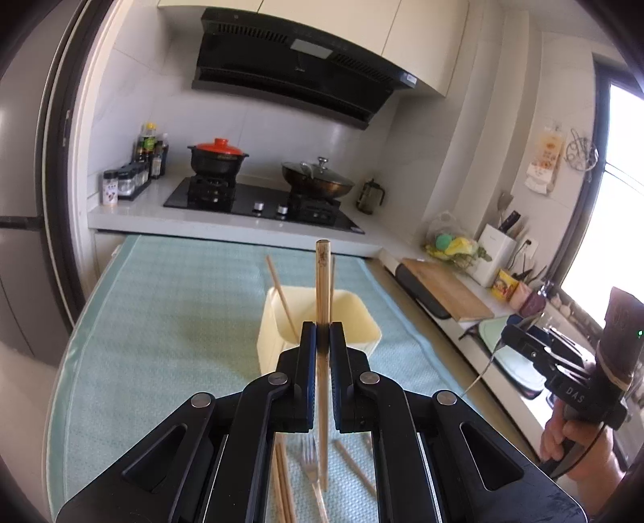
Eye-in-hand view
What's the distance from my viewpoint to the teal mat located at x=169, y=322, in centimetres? 39.5 cm, roughly.
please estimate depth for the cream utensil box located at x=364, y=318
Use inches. 15.7 in from the camera.
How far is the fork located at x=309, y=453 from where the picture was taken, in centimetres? 27.4 cm.
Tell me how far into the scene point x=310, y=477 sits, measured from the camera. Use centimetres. It's 24.0 cm away.
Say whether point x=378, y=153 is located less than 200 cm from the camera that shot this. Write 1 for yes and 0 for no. 1
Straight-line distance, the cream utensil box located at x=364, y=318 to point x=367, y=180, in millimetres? My estimate is 1143 mm.
